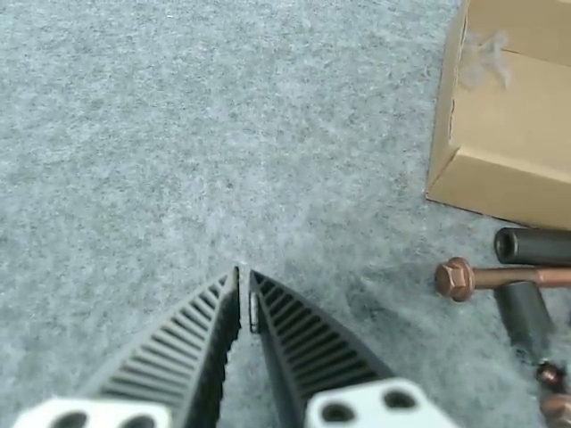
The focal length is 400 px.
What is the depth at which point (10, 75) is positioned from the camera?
0.240 m

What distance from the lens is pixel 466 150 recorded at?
174 mm

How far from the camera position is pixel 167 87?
0.776ft

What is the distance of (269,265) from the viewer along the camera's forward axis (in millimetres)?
186

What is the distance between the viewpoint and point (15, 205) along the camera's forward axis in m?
0.198

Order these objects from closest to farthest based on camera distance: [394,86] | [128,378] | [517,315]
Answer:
[128,378]
[517,315]
[394,86]

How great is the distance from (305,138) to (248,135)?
0.031 meters

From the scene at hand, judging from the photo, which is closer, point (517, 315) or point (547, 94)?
point (517, 315)

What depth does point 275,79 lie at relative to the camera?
240 millimetres

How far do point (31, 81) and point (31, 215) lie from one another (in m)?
0.093

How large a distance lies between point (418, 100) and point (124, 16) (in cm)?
19.9

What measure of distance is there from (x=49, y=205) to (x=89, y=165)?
0.090 ft

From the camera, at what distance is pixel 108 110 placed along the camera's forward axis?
228mm

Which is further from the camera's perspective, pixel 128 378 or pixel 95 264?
pixel 95 264

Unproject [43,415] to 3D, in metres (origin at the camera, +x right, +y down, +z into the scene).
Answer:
(-0.042, 0.034, 0.070)

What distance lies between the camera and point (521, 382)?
166mm

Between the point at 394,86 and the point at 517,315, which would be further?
the point at 394,86

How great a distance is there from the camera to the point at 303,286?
182 mm

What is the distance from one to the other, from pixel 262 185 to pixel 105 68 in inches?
4.95

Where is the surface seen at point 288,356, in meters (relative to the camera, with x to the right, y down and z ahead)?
(0.001, 0.032, 0.092)

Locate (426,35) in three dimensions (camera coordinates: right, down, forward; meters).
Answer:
(0.092, -0.118, 0.261)

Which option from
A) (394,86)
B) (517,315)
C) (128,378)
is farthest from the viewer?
(394,86)

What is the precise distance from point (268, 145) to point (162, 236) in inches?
2.86
